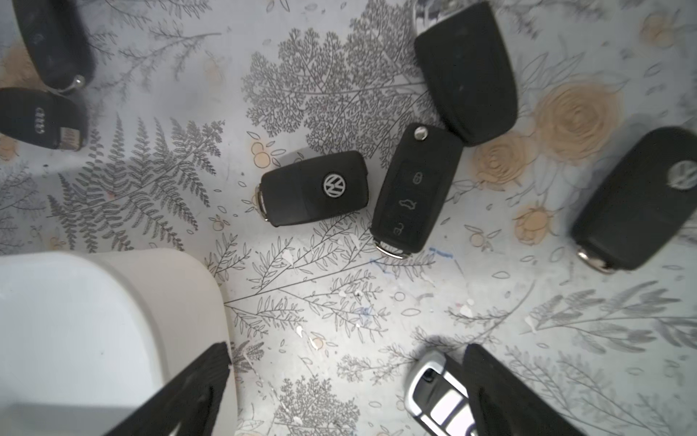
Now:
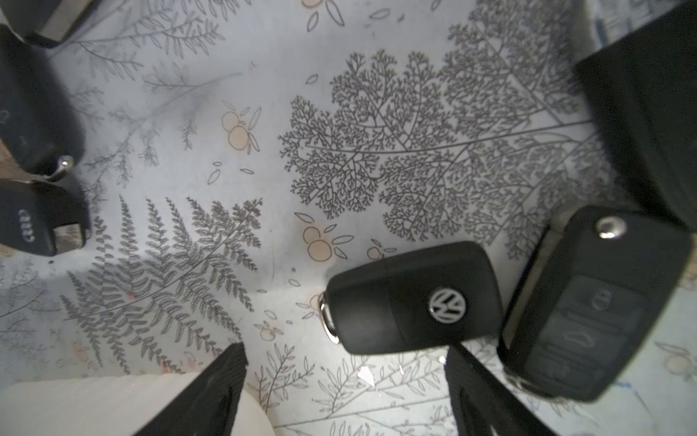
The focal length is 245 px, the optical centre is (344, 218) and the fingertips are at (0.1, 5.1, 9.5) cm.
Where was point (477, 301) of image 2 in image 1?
[352, 183]
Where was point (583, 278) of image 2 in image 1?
[408, 164]
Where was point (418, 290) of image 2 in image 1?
[317, 174]
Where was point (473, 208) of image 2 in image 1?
[361, 133]
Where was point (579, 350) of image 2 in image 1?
[408, 211]
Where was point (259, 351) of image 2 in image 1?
[210, 240]
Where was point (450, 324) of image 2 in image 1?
[335, 198]
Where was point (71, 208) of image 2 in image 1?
[76, 117]
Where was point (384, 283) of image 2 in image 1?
[297, 170]
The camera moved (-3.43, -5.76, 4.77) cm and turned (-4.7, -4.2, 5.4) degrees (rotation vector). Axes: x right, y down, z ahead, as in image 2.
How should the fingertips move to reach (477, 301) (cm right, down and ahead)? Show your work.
In image 1: (352, 183)
Lens distortion: small
Corrected for the turn = (352, 183) rotated by (4.7, 4.2, -5.4) degrees = (366, 161)
Disparity in y = 161 − 301 = -140 px
Pixels from centre = 161 − 218 = -57 px
Depth = (focal length × move down − pixels from centre × move ahead) / disparity = (245 × (-5.76) − (-57) × 4.77) / (-140) = (-1411.2 − (-271.89)) / (-140) = -1139.31 / (-140) = 8.1 cm
Right of the camera ≈ 4.4 cm
Down from the camera ≈ 2.6 cm
From the fingertips = (right, down, depth) − fingertips = (4.4, 2.6, 8.1) − (0.1, 5.1, 9.5) = (4.3, -2.5, -1.4) cm
Would the fingertips close on that exact spot? no
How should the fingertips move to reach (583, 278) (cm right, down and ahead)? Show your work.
In image 1: (408, 164)
Lens distortion: small
Corrected for the turn = (408, 164) rotated by (4.7, 4.2, -5.4) degrees = (423, 134)
Disparity in x = 423 − 583 = -160 px
Pixels from centre = 423 − 344 = 79 px
Depth = (focal length × move right − pixels from centre × move ahead) / disparity = (245 × (-3.43) − 79 × 4.77) / (-160) = (-840.35 − 376.83) / (-160) = -1217.18 / (-160) = 7.6 cm
Right of the camera = (x − centre x) × depth / focal length = (583 − 344) × 7.6 / 245 = 7.4 cm
Down from the camera = (y − centre y) × depth / focal length = (278 − 218) × 7.6 / 245 = 1.9 cm
From the fingertips = (right, down, depth) − fingertips = (7.4, 1.9, 7.6) − (0.1, 5.1, 9.5) = (7.3, -3.2, -1.9) cm
Would the fingertips close on that exact spot? no
